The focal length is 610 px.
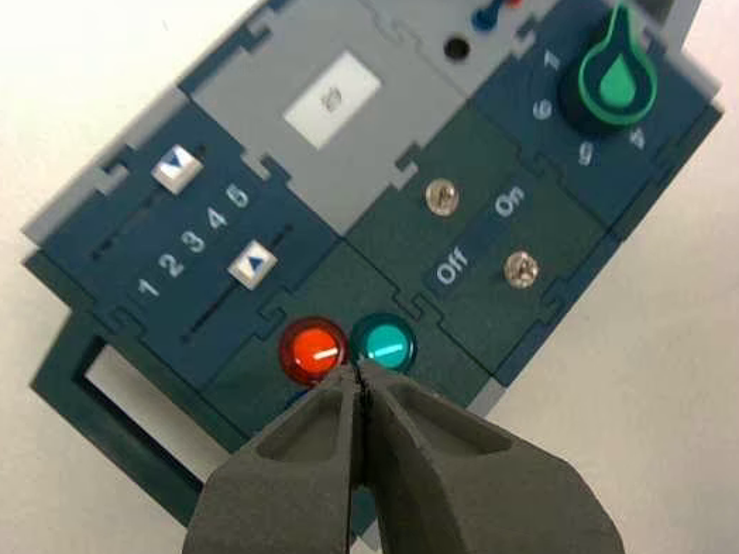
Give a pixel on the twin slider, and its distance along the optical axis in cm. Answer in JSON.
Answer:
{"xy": [175, 169], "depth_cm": 26.7}

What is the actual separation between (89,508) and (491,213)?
0.905ft

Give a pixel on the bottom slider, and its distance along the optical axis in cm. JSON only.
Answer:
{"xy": [254, 262], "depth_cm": 28.0}

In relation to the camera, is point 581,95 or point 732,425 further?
point 732,425

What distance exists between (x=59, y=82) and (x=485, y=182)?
26.2cm

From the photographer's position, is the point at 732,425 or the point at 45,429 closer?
the point at 45,429

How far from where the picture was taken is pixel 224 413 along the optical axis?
273 millimetres

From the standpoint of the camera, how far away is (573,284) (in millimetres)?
317

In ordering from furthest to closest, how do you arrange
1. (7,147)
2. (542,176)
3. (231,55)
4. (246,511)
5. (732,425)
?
(732,425), (7,147), (542,176), (231,55), (246,511)

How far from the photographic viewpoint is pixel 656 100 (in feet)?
1.11

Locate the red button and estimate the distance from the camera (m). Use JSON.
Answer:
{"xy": [312, 350], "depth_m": 0.276}

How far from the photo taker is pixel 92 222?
10.66 inches

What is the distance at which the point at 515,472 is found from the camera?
0.275 ft

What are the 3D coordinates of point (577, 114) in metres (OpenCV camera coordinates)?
(0.104, -0.082, 0.318)

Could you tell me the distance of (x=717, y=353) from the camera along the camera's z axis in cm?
43.0

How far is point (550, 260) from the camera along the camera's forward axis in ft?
1.04

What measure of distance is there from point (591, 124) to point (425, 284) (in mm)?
118

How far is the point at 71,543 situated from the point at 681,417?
1.276ft

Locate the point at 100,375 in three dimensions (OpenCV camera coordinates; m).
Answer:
(-0.156, 0.058, 0.342)

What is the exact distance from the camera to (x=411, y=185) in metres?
0.30
